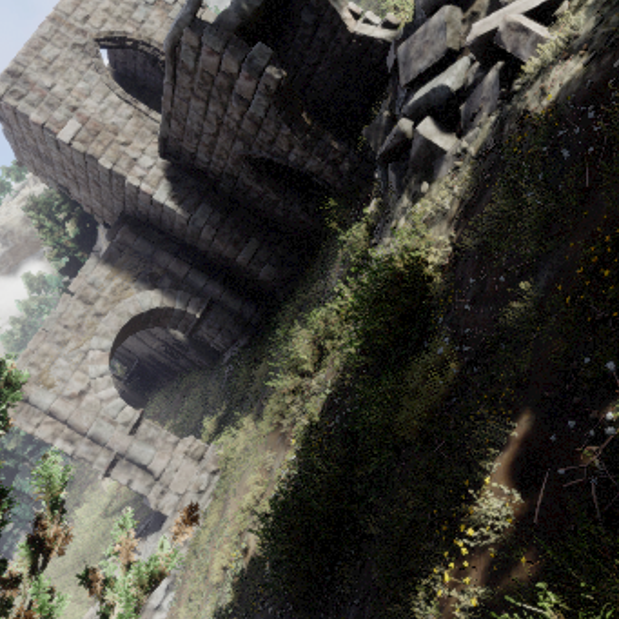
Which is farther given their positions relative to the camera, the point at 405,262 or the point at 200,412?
the point at 200,412

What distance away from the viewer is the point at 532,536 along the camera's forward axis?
346cm

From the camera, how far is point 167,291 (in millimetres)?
18249

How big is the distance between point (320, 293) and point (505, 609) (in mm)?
10444

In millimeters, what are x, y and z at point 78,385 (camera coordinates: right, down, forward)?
(-6850, 2282, 16728)

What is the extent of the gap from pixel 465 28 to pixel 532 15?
1.72 meters

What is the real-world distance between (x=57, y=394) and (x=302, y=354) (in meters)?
8.78

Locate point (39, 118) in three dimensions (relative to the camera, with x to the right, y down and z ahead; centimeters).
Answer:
(-731, -508, 1561)

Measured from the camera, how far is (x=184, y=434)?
25.3m

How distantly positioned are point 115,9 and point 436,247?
554 inches

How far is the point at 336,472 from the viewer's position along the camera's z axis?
7323 millimetres

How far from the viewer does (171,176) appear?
649 inches

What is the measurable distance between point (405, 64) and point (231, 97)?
4.40 m

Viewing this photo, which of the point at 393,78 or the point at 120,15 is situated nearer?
the point at 393,78

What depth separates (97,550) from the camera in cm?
2498

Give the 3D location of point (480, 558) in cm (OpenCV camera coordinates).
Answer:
(110, 162, 373)

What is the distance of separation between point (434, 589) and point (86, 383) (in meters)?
14.8

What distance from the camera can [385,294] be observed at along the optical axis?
812cm

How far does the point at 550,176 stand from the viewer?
5.26m

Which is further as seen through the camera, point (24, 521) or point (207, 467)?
point (24, 521)

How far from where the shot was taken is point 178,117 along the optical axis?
14169mm

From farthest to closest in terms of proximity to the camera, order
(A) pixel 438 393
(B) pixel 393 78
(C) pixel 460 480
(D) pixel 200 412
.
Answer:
1. (D) pixel 200 412
2. (B) pixel 393 78
3. (A) pixel 438 393
4. (C) pixel 460 480

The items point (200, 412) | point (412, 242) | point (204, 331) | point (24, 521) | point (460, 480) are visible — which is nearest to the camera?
point (460, 480)
